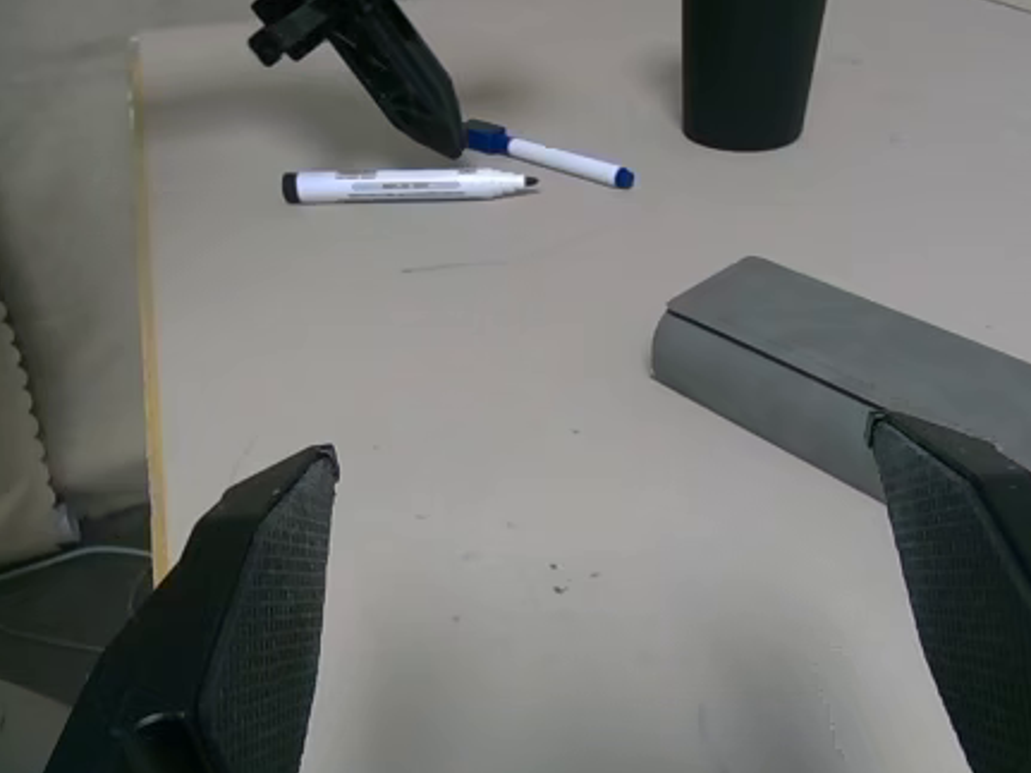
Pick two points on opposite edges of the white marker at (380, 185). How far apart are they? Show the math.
Real span ≈ 10.9 cm
Edge pixels: (283, 187), (536, 182)
Span in the image = √((536 - 283)² + (187 - 182)²) = 253 px
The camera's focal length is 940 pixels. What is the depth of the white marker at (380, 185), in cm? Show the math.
Depth = focal length · real span / span in the image = 940 · 10.9 / 253 = 40.5 cm
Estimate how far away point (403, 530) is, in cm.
25.0
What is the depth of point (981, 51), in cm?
53.6
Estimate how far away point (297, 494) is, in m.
0.114
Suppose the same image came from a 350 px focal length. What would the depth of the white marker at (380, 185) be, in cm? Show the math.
Depth = focal length · real span / span in the image = 350 · 10.9 / 253 = 15.1 cm
